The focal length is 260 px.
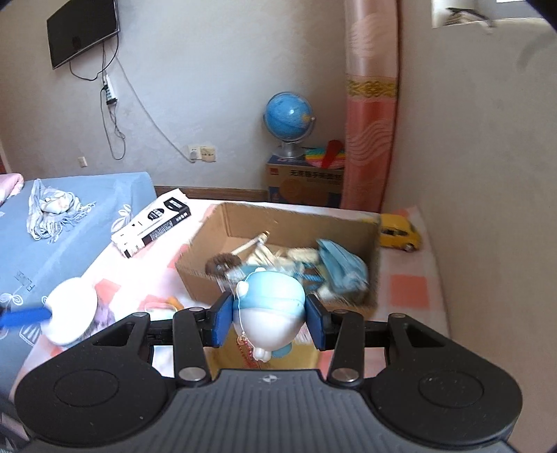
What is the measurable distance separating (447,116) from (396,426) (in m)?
0.444

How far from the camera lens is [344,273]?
0.274 metres

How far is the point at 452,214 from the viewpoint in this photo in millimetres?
310

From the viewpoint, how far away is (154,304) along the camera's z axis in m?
0.330

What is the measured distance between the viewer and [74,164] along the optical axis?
1610mm

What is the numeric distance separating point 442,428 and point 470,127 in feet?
1.172

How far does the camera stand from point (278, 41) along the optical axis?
0.887 metres

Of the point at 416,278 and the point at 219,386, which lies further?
the point at 416,278

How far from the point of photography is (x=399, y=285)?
32.1 centimetres

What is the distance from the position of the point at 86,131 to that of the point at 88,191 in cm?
101.6

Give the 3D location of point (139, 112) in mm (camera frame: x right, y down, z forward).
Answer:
(-767, -735, 1237)

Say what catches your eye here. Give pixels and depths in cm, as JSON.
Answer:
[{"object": "white-lidded jar", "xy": [71, 310], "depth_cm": 24.3}, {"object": "open cardboard box", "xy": [299, 218], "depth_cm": 35.0}, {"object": "blue bed", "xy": [69, 223], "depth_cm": 65.3}, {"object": "yellow toy car", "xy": [400, 233], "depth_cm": 36.0}, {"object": "blue face mask", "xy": [343, 267], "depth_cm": 27.7}]

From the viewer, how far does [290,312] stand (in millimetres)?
124

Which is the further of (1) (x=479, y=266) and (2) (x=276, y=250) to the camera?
(2) (x=276, y=250)

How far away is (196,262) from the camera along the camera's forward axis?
1.060 ft

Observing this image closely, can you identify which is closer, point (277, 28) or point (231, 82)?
point (277, 28)

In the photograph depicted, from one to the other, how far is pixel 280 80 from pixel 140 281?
1041mm

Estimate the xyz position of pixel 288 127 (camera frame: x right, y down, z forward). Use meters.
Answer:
(0.067, -0.443, 0.962)
